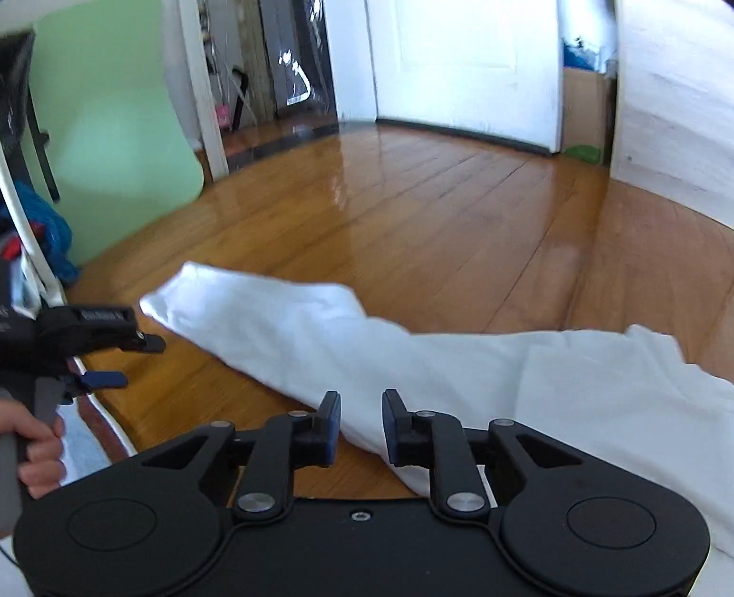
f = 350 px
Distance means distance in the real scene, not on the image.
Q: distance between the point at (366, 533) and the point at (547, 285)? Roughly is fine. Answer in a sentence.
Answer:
My estimate is 37 centimetres.
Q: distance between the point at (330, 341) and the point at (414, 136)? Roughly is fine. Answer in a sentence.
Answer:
My estimate is 89 centimetres.
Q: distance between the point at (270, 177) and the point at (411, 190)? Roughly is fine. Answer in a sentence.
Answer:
My estimate is 35 centimetres.
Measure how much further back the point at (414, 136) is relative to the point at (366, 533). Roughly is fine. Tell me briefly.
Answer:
Estimated 95 centimetres.
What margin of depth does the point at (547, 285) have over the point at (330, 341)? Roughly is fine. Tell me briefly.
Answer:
Just about 5 centimetres.
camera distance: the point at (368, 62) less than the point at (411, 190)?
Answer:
no
